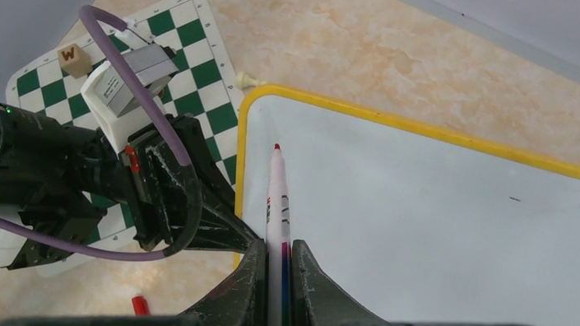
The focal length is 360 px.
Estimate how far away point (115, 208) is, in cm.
46.4
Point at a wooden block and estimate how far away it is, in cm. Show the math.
Position in the image: (75, 60)
Edges: (61, 68), (87, 54)
Size in the image = √((87 - 61)² + (68 - 54)²) = 30 px
Physical size ≈ 4.0 cm
Distance = focal length × physical size / size in the image = 360 × 4.0 / 30 = 48.0 cm
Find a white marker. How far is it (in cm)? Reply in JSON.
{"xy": [278, 243], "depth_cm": 13.3}
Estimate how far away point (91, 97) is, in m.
0.228
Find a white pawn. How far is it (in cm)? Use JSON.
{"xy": [244, 81], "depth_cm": 47.7}
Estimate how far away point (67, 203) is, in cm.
29.8
